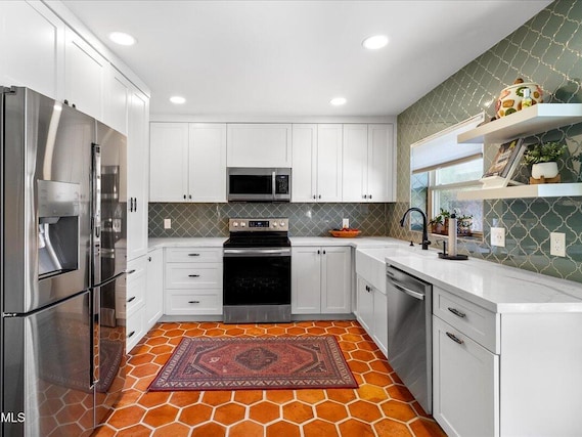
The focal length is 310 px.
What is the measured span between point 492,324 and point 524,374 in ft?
0.72

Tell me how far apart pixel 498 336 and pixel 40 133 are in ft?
6.59

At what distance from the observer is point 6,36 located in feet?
4.15

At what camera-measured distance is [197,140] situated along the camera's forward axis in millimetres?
3573

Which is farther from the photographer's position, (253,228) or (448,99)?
(253,228)

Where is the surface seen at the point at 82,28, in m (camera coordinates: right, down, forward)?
(-1.24, -1.13, 1.78)

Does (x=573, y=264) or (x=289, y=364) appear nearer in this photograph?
(x=573, y=264)

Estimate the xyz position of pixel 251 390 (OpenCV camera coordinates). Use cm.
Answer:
(-28, 118, 210)

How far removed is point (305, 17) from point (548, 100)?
140cm

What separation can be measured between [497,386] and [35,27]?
2.59 metres

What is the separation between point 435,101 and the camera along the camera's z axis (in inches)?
112

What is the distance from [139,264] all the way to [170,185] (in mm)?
1266

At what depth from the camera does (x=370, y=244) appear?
328cm

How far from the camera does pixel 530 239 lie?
183 centimetres

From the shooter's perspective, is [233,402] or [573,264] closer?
[573,264]

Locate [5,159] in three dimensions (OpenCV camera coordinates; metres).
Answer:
(-1.12, -0.23, 1.16)

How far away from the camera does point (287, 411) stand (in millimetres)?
1897

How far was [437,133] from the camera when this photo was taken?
2.80 metres

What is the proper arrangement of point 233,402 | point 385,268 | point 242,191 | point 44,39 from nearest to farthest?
point 44,39
point 233,402
point 385,268
point 242,191

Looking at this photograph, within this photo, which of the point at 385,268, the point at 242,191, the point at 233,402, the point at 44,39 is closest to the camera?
the point at 44,39

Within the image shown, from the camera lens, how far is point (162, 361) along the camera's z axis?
2.47m

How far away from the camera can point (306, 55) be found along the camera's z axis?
2.20m

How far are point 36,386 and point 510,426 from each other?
6.33ft
